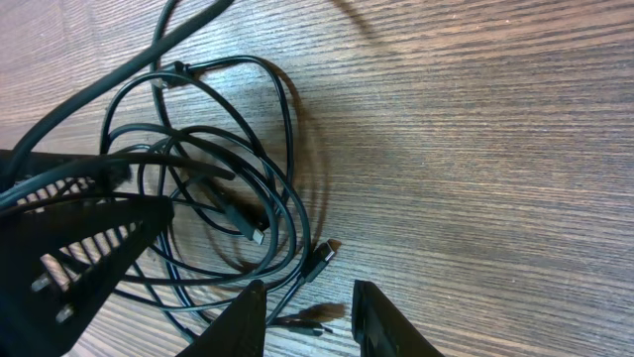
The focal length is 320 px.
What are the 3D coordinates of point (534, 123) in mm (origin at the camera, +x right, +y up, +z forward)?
(84, 21, 122)

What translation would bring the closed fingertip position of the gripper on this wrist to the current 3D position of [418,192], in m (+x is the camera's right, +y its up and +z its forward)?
(0.048, 0.028, 0.051)

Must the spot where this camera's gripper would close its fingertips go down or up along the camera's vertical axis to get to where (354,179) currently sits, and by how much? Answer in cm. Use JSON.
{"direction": "up", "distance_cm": 3.4}

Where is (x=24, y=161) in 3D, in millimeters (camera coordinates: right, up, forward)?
(-146, 8, 160)

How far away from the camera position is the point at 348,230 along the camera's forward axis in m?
0.17

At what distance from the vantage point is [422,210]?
14.6 centimetres

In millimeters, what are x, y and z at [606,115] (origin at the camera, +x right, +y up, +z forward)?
(103, 22, 112)

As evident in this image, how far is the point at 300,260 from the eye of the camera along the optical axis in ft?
0.57

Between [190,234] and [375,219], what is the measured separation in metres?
0.13

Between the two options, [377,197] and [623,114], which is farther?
[377,197]

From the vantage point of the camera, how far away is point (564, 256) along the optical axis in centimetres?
12.4

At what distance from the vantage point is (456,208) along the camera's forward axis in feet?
0.46

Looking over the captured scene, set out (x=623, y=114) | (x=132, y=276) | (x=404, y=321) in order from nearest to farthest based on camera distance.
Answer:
(x=404, y=321)
(x=623, y=114)
(x=132, y=276)

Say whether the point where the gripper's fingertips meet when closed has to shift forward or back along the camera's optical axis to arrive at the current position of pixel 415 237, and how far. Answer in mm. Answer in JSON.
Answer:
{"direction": "forward", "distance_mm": 55}

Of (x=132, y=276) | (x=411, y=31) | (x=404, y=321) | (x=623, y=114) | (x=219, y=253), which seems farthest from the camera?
(x=132, y=276)

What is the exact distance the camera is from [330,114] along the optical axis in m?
0.16

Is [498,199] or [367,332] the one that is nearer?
[367,332]

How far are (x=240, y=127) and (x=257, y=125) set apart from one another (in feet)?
0.04

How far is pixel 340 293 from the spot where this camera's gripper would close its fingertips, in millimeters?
84

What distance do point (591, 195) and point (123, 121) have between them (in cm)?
27.7

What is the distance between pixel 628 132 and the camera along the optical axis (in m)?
0.11

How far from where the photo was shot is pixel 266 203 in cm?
17.4

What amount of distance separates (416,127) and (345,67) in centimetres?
4.4

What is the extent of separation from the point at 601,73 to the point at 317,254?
140 millimetres

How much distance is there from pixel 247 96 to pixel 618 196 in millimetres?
171

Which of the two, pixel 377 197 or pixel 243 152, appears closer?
pixel 377 197

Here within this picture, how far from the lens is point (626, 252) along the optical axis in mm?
115
